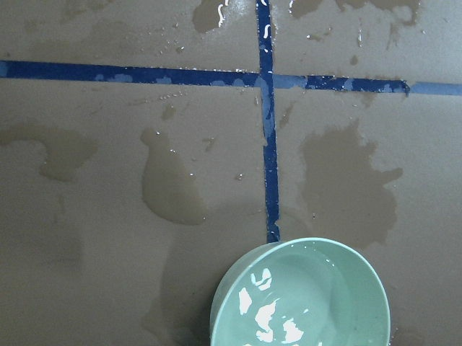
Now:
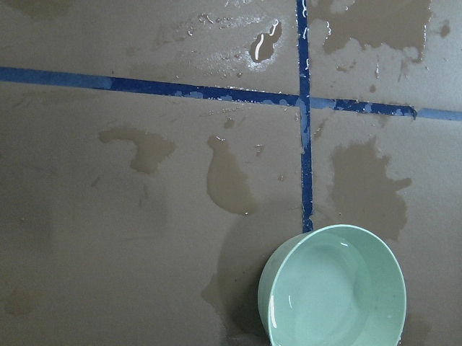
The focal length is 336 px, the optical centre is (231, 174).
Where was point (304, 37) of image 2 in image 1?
out of view
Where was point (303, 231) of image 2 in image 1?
[267, 239]
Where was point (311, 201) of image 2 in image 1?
[277, 203]
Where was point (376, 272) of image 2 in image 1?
[355, 287]
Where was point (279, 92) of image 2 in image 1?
[233, 70]
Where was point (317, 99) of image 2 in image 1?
[282, 77]
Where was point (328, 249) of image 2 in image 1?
[297, 260]
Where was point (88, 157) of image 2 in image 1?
out of view
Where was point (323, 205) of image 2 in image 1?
[292, 206]
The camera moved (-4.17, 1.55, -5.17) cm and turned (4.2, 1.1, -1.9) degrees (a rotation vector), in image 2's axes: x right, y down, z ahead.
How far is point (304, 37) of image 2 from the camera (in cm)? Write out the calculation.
In image 1: out of view, so can't triangulate
Depth ≈ 29.5 cm
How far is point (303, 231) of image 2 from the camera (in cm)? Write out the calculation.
In image 1: (267, 239)
Lens distortion: small
Corrected for the turn = (267, 239) rotated by (-4.2, -1.1, 1.9) degrees = (258, 266)
Shift in x = 258 - 303 = -45 px
Pixels from centre = 258 - 231 = 27 px
Depth = (focal length * move right - pixels from centre * move ahead) / shift = (336 * (-4.17) - 27 * (-5.17)) / (-45) = (-1401.12 - (-139.59)) / (-45) = -1261.53 / (-45) = 28.0 cm
